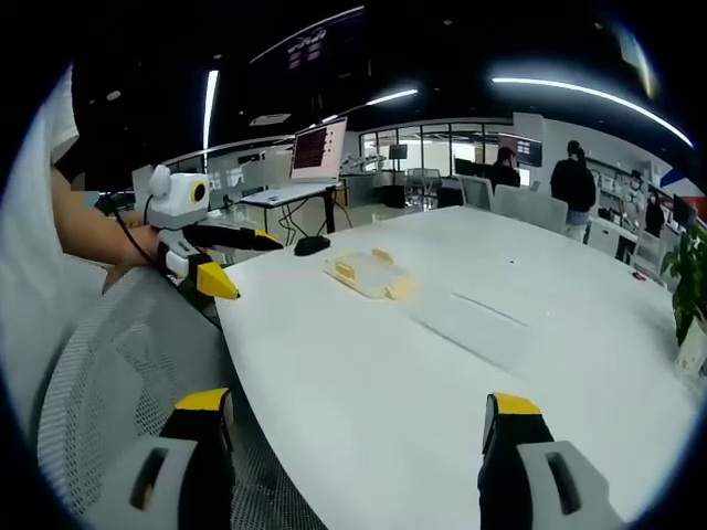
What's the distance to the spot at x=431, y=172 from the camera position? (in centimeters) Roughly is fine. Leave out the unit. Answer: 470
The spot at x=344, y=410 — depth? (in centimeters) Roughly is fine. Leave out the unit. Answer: 21
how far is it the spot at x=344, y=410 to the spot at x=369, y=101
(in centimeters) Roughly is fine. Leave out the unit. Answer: 555
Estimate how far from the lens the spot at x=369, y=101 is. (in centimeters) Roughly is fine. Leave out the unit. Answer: 395
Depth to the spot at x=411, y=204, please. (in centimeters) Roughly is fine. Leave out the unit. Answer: 481
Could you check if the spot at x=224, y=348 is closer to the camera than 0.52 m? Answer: Yes.
